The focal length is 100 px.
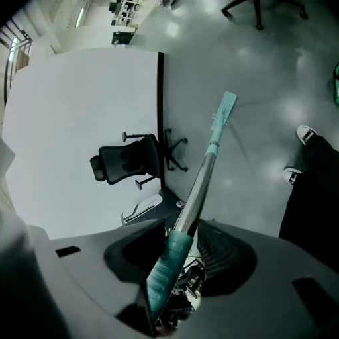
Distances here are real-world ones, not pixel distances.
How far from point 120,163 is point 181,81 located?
1.33 metres

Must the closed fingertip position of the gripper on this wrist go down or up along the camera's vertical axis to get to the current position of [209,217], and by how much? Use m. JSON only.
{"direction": "down", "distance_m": 0.616}

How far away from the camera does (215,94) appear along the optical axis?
716mm

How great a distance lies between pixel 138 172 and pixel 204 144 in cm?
99.0

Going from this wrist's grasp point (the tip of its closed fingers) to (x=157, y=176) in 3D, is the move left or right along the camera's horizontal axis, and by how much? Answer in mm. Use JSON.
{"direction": "left", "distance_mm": 143}

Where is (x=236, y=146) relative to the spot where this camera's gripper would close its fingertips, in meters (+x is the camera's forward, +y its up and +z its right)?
(0.599, 0.252, 0.543)

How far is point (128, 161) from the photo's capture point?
4.539 feet

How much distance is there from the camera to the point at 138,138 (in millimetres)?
1454

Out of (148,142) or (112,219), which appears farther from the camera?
(112,219)

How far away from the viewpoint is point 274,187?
500mm

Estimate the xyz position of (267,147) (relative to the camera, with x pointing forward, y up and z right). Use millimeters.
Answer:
(500, 155, 672)

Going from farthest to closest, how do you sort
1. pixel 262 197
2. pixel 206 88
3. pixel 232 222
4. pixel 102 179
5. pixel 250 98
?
1. pixel 102 179
2. pixel 232 222
3. pixel 206 88
4. pixel 262 197
5. pixel 250 98

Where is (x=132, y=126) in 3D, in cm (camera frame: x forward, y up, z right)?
(136.8, 61.5, -54.0)

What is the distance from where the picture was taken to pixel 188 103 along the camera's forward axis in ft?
3.31

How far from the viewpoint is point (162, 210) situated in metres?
1.63

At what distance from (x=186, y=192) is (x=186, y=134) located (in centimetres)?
89.4

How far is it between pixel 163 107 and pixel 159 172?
3.474ft

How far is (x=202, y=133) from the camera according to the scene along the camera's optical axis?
0.99 m

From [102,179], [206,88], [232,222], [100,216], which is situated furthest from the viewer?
[100,216]

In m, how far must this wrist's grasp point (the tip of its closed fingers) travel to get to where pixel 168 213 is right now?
1.61

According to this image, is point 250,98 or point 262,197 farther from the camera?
point 262,197

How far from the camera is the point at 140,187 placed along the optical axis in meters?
1.12

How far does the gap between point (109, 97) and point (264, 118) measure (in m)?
1.63

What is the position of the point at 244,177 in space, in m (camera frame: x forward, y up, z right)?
(0.708, -0.070, 0.633)

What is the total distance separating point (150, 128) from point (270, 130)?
4.910ft

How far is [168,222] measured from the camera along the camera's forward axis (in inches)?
60.50

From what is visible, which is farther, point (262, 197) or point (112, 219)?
point (112, 219)
